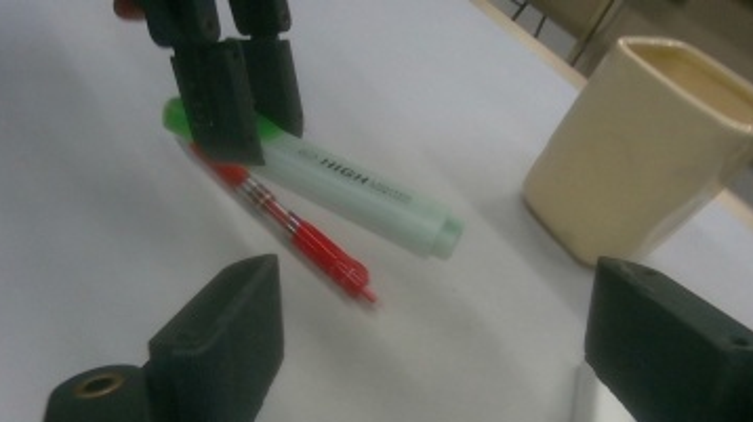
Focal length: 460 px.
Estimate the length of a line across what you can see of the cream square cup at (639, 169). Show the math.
Physical span ≈ 13.7 cm
Endpoints: (576, 256), (719, 61)
Span in the image = sqrt((719 - 576)^2 + (256 - 61)^2) = 242 px
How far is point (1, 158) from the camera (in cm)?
20.4
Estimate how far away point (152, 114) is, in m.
0.252
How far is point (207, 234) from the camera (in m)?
0.214
